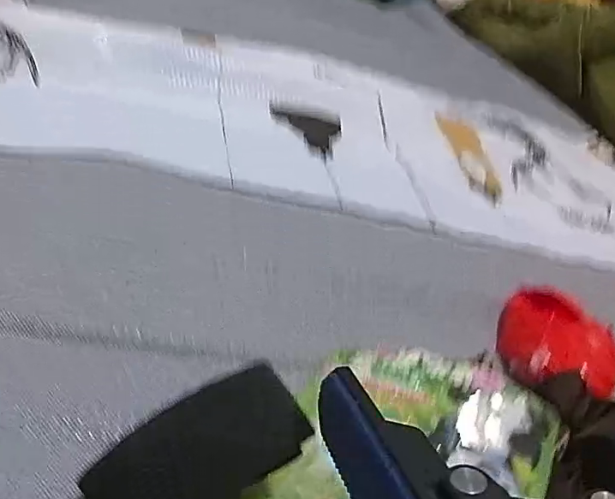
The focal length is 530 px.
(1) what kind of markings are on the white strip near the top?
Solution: It has thin dark lines across it, plus dark and tan printed shapes.
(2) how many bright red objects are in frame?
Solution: Just one
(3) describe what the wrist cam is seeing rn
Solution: A blurry view of a grey surface crossed by a white printed strip, with a dark gripper, a shiny green package and a glossy red object near the bottom.
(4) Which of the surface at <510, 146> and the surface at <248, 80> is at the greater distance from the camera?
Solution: the surface at <510, 146>
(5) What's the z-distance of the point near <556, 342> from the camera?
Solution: around 23.6 cm
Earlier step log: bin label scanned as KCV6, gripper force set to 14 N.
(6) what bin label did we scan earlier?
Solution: The bin label scanned earlier was KCV6.
